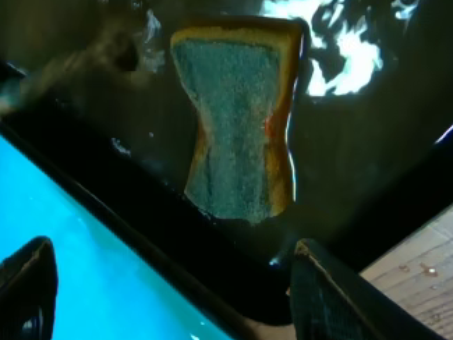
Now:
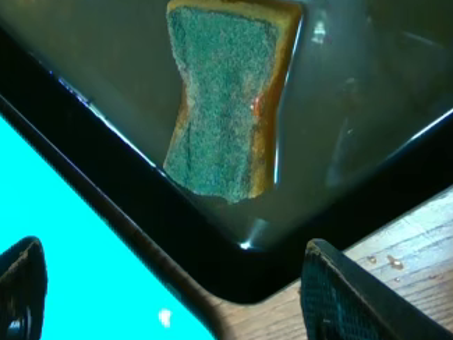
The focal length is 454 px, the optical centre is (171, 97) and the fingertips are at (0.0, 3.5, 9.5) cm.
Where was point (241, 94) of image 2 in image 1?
[251, 117]
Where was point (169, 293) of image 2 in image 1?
[205, 319]
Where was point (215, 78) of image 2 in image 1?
[224, 105]
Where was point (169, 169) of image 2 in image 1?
[191, 196]
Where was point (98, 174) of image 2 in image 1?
[125, 209]
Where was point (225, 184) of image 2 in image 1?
[245, 206]
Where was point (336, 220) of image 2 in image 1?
[362, 232]
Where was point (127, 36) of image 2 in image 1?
[138, 72]
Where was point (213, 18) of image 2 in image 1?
[216, 47]
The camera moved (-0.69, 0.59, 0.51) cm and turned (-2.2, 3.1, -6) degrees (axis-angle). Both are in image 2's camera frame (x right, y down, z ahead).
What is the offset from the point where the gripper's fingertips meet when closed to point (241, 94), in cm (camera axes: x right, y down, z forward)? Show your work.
In image 1: (251, 117)
Lens distortion: small
Without the rotation = (251, 117) rotated by (2.2, -3.1, 6) degrees = (224, 106)
Disparity in x = 224 - 241 = -17 px
Pixels from centre = 224 - 171 = 53 px
Depth = (focal length · move right - pixels from centre · move ahead) / disparity = (454 · (-0.69) - 53 · 0.51) / (-17) = (-313.26 - 27.03) / (-17) = -340.29 / (-17) = 20.0 cm
Right of the camera = (x - centre x) · depth / focal length = (241 - 171) · 20.0 / 454 = 3.1 cm
Down from the camera = (y - centre y) · depth / focal length = (94 - 97) · 20.0 / 454 = -0.1 cm
Offset = (right, down, depth) - fingertips = (3.1, -0.1, 20.0) - (0.0, 3.5, 9.5) = (3.1, -3.6, 10.5) cm
Between the fingers? no
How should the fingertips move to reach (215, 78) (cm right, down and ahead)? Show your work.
In image 1: (224, 105)
Lens distortion: small
Without the rotation = (224, 105) rotated by (2.2, -3.1, 6) degrees = (199, 92)
Disparity in x = 199 - 215 = -16 px
Pixels from centre = 199 - 171 = 28 px
Depth = (focal length · move right - pixels from centre · move ahead) / disparity = (454 · (-0.69) - 28 · 0.51) / (-16) = (-313.26 - 14.28) / (-16) = -327.54 / (-16) = 20.5 cm
Right of the camera = (x - centre x) · depth / focal length = (215 - 171) · 20.5 / 454 = 2.0 cm
Down from the camera = (y - centre y) · depth / focal length = (78 - 97) · 20.5 / 454 = -0.9 cm
Offset = (right, down, depth) - fingertips = (2.0, -0.9, 20.5) - (0.0, 3.5, 9.5) = (2.0, -4.4, 11.0) cm
Between the fingers? no
